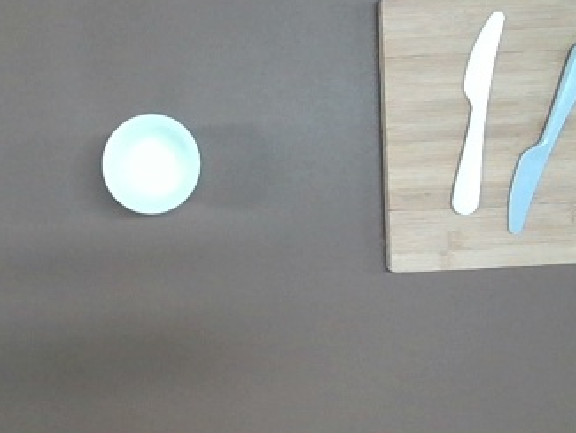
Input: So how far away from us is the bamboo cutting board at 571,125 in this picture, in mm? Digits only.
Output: 614
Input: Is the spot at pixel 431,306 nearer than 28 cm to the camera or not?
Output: No
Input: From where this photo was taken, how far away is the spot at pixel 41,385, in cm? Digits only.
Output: 60.9
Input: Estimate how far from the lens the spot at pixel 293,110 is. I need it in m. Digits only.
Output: 0.606
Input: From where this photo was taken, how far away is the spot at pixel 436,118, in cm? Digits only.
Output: 60.4
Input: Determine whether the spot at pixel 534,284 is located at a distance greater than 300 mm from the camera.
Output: Yes
